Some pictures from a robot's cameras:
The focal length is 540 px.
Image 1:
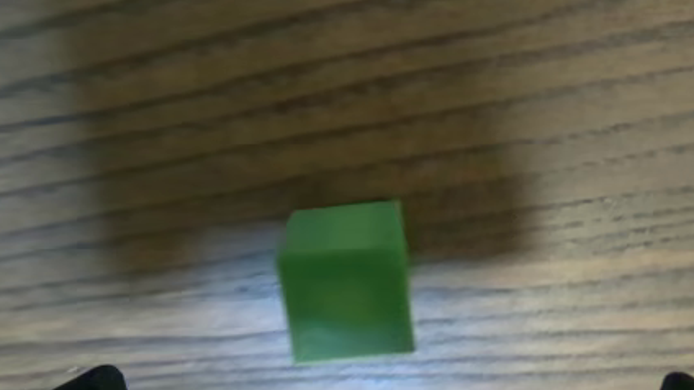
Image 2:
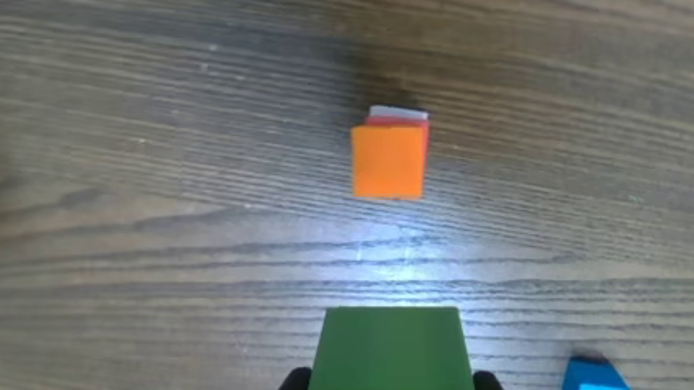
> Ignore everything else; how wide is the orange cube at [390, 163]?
Maybe 30 mm.
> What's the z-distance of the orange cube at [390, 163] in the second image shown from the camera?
222 mm.
